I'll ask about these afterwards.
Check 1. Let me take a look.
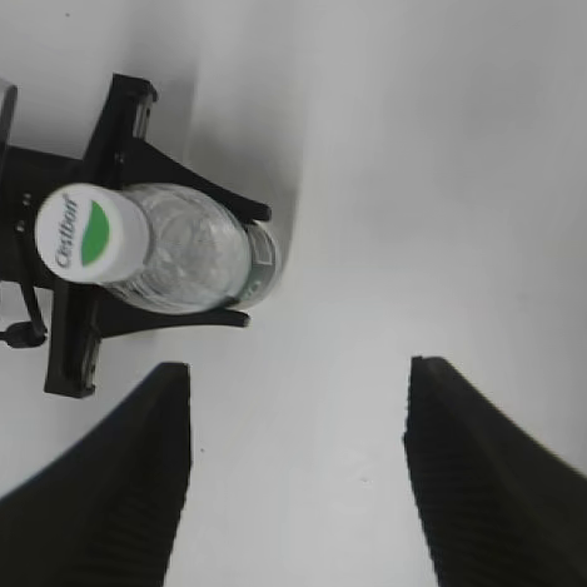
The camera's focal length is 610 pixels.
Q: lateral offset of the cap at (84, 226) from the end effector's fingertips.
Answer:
66 mm left
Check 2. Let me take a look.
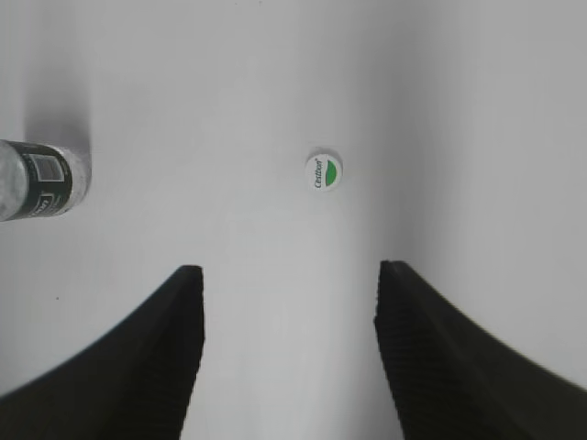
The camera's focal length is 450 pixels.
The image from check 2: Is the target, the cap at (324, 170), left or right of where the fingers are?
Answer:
Right
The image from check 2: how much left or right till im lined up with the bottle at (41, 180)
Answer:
177 mm left
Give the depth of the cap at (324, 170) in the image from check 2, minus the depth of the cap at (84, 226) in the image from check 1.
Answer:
172 mm
